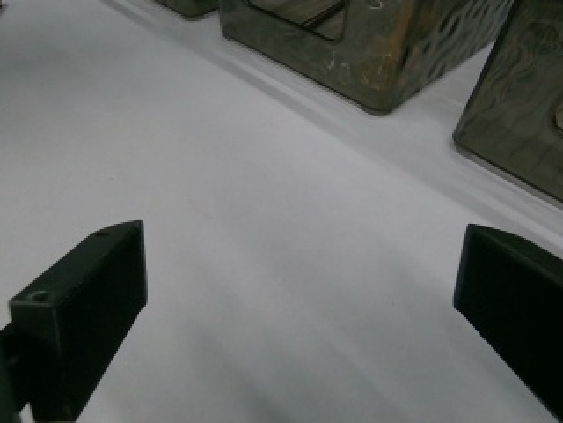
- What's the camera's distance to the point at x=88, y=274? Roughly is fine.
- 7 cm
- How far does the point at x=363, y=286 lie from the point of view of this shot? Roughly is fine.
- 15 cm
- Tell me: the point at x=340, y=67 or the point at x=41, y=217, which is nearer the camera?
- the point at x=41, y=217
- i need the depth for the point at x=384, y=386
Roughly is fine.
- 13 cm
- Is it the point at x=271, y=198 or the point at x=270, y=23 that's farther from the camera?
- the point at x=270, y=23
- Give an estimate of the distance between the point at x=363, y=286 and the point at x=384, y=386. Roughly is fine.
- 4 cm
